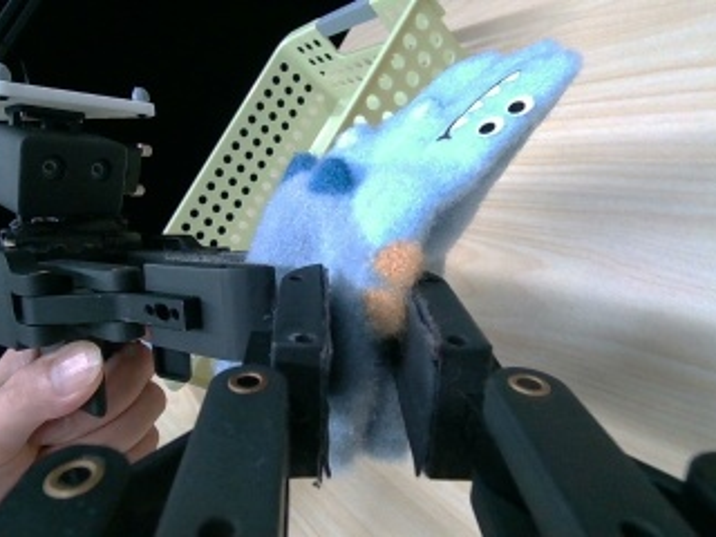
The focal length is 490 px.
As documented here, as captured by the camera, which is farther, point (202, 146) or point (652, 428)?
point (202, 146)

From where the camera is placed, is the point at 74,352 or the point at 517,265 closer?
the point at 74,352

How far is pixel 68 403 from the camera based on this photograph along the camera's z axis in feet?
0.458

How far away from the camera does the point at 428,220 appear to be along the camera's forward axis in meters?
0.091

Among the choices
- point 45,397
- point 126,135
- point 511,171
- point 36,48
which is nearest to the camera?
point 45,397

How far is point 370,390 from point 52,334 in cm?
10.1

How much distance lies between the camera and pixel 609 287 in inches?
8.52

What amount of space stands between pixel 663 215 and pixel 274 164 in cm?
34.0

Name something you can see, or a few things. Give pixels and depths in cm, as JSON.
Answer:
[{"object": "basket", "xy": [318, 101], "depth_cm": 48.4}, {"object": "glove", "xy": [419, 168], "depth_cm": 9.4}]

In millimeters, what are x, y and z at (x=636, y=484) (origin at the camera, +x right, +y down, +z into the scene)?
(26, 20, 48)

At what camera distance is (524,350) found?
0.229 metres

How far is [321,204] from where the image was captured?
101 mm

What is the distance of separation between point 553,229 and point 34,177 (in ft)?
0.754

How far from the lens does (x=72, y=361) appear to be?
139mm

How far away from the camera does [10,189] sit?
0.540 ft

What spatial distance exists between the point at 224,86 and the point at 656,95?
882mm

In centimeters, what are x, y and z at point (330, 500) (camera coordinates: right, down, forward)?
(-1.6, 12.7, 26.5)

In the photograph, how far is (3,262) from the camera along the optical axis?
134 mm
